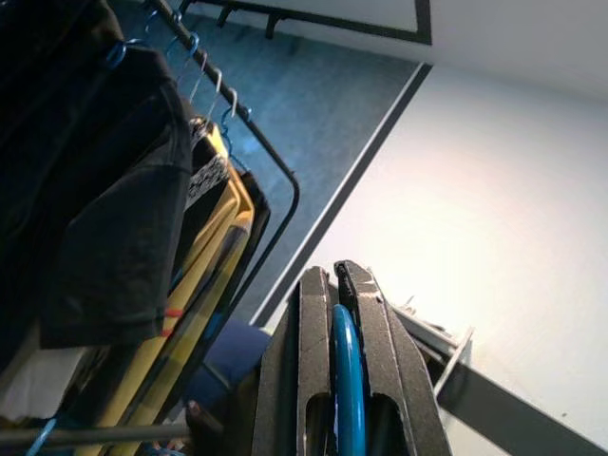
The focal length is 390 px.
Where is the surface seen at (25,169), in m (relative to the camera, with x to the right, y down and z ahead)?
(-0.265, -0.053, 0.360)

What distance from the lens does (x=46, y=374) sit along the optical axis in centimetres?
38.6

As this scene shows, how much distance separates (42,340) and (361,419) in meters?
0.397

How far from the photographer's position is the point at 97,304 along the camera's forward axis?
1.205 ft

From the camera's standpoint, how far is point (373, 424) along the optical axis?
6.6 centimetres

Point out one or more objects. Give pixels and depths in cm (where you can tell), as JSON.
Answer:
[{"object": "yellow garment", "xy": [205, 265], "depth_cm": 52.6}, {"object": "blue hanger", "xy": [348, 381]}]

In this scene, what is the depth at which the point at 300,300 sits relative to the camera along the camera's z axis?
0.086 meters

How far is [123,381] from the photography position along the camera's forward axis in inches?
17.86

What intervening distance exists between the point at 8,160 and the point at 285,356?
1.313 feet

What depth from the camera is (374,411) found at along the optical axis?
0.219 feet

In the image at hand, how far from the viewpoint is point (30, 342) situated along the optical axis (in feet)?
1.239

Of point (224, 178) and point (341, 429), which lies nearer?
point (341, 429)

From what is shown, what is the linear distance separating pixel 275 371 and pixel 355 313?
0.022 m

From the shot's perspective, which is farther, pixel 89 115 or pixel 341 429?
pixel 89 115

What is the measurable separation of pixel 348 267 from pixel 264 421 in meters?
0.047

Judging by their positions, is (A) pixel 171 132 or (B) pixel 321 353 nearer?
(B) pixel 321 353

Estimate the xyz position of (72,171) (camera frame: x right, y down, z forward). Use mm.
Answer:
(-240, -56, 393)

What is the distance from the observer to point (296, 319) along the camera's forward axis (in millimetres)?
83
